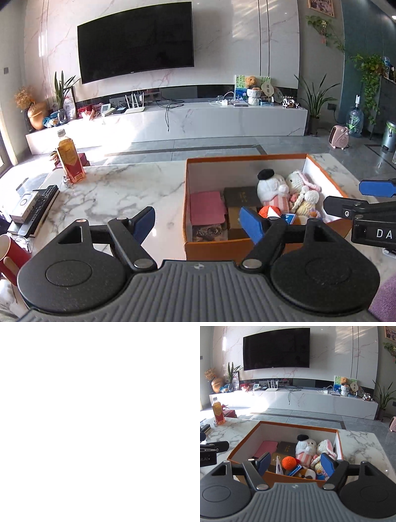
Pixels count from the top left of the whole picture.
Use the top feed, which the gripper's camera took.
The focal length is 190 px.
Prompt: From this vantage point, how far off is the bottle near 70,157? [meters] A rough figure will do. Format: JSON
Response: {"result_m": 0.49}

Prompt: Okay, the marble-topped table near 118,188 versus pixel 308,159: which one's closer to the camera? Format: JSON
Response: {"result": "pixel 308,159"}

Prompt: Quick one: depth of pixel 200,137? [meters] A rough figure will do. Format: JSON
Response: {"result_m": 1.81}

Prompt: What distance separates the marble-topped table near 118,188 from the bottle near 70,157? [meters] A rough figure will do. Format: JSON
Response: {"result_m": 0.20}

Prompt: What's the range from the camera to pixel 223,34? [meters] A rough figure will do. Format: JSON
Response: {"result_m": 1.49}

